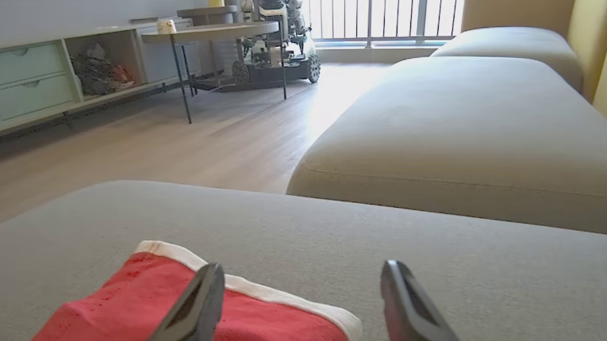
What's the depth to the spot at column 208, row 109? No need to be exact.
229 cm

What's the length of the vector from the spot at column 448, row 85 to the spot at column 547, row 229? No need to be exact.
68 cm

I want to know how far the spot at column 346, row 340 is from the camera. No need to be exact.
21 cm

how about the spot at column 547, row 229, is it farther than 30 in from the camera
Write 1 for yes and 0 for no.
0

